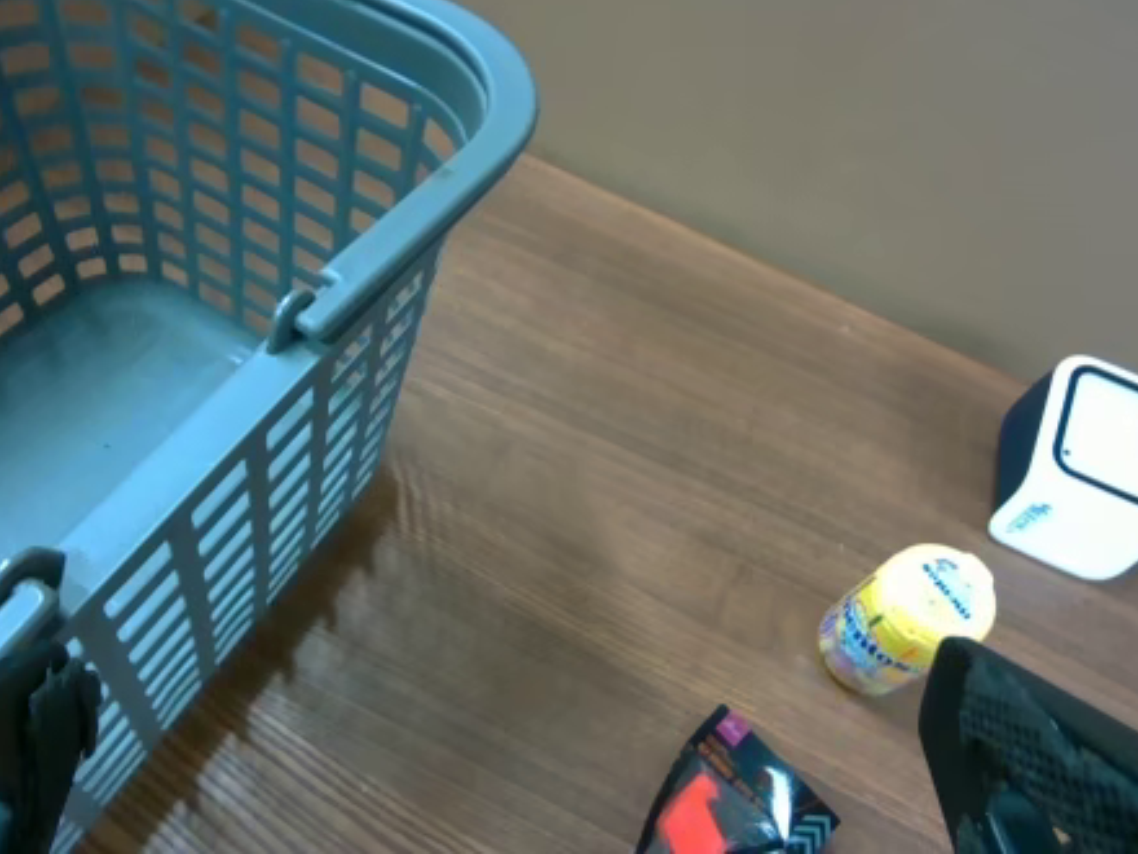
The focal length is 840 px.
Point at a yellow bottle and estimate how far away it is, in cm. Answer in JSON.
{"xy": [922, 604], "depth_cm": 43.1}
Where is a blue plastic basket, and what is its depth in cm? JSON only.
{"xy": [86, 156], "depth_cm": 47.5}
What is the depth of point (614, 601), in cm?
50.7
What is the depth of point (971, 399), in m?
0.655
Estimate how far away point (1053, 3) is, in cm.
50.8
